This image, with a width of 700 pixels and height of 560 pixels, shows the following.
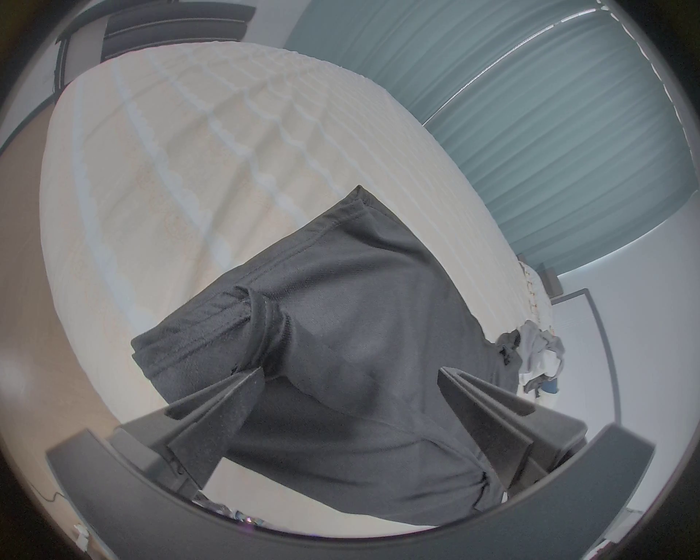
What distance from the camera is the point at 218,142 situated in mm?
144

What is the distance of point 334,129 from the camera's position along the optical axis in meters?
0.27

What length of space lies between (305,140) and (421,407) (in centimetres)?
34.6

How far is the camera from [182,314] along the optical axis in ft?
0.29

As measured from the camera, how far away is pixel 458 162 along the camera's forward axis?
1.18m

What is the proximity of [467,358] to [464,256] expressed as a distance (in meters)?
0.23

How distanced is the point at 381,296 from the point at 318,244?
0.08 m

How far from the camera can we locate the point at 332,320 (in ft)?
0.47

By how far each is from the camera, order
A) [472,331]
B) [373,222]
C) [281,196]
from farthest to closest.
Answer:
[472,331] → [373,222] → [281,196]

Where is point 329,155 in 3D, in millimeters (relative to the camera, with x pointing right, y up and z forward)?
(-27, 173, 233)

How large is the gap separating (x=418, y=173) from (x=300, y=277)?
0.43 m

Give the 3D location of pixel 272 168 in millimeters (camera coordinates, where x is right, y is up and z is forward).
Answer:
(-79, 116, 171)

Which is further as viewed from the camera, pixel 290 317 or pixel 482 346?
pixel 482 346

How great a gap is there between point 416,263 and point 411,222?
0.09 meters

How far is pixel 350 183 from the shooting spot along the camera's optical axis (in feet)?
0.77

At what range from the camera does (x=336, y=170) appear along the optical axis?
0.23m

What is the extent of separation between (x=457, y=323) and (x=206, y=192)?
33.1cm

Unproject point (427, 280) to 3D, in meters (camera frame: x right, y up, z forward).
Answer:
(0.101, -0.001, 0.235)

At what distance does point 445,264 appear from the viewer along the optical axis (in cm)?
30.5

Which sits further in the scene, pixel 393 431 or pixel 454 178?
pixel 454 178

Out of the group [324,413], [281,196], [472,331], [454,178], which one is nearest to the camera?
[324,413]

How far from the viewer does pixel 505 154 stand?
0.96m

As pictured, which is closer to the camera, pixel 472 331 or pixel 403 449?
pixel 403 449
